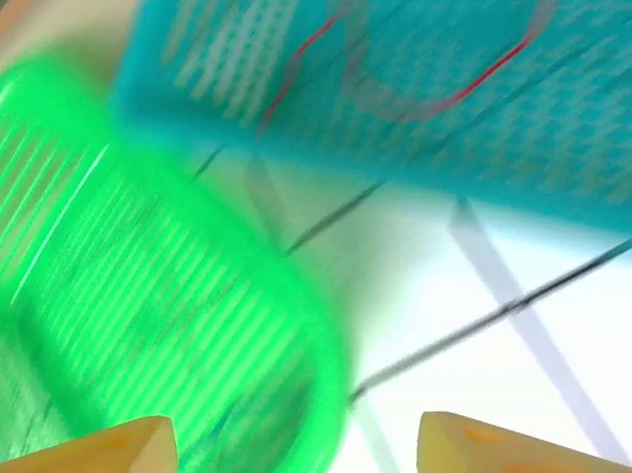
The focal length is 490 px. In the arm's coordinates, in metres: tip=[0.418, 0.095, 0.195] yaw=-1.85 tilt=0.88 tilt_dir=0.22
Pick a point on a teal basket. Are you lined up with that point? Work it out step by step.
Teal basket: pixel (582, 144)
Spot straight below the gripper: (479, 410)
Error right in the picture ≈ 0.066 m
Error up in the picture ≈ 0.127 m
Picture right, in the arm's axes = (cos(yaw), sin(yaw)) = (cos(-1.85), sin(-1.85)) = (-0.276, -0.961)
Picture up, in the arm's axes = (-sin(yaw), cos(yaw)) = (0.961, -0.276)
Move = error right × picture right + error up × picture up = 0.066 × (-0.276, -0.961) + 0.127 × (0.961, -0.276) = (0.104, -0.098) m
Goal = tip + move = (0.418, 0.095) + (0.104, -0.098) = (0.522, -0.003) m
Length of the move = √(0.104² + (-0.098)²) = 0.143 m
Lined up (within 0.02 m)? 0.143 ≥ 0.02, so no
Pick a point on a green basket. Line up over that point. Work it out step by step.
Green basket: pixel (78, 269)
Spot straight below the gripper: (479, 410)
Error right in the picture ≈ -0.314 m
Error up in the picture ≈ 0.119 m
Picture right, in the arm's axes = (cos(yaw), sin(yaw)) = (cos(-1.85), sin(-1.85)) = (-0.276, -0.961)
Picture up, in the arm's axes = (-sin(yaw), cos(yaw)) = (0.961, -0.276)
Move = error right × picture right + error up × picture up = -0.314 × (-0.276, -0.961) + 0.119 × (0.961, -0.276) = (0.201, 0.269) m
Goal = tip + move = (0.418, 0.095) + (0.201, 0.269) = (0.619, 0.364) m
Length of the move = √(0.201² + 0.269²) = 0.336 m
Lined up before the move (within 0.02 m)? 0.336 ≥ 0.02, so no
